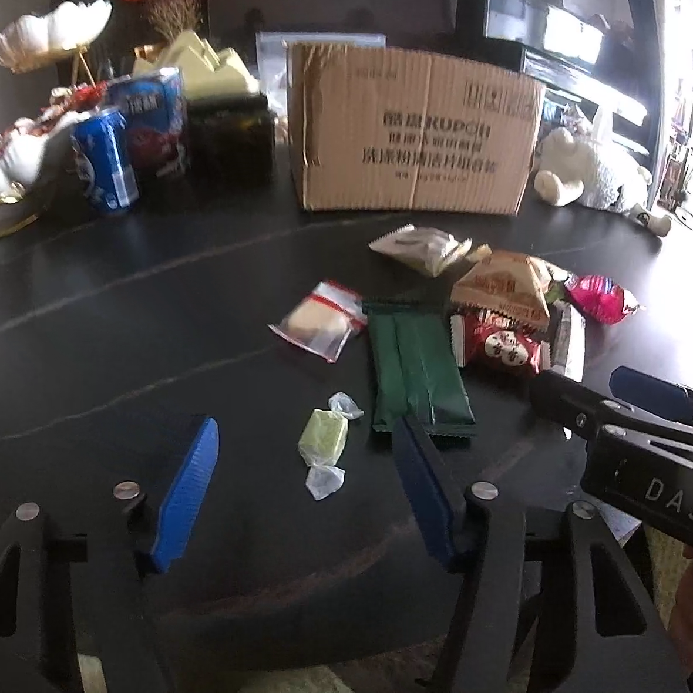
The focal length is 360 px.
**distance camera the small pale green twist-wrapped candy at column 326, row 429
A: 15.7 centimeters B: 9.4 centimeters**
A

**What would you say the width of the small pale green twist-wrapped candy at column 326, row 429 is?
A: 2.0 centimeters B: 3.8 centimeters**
A

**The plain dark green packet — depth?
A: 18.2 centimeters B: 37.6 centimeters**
A

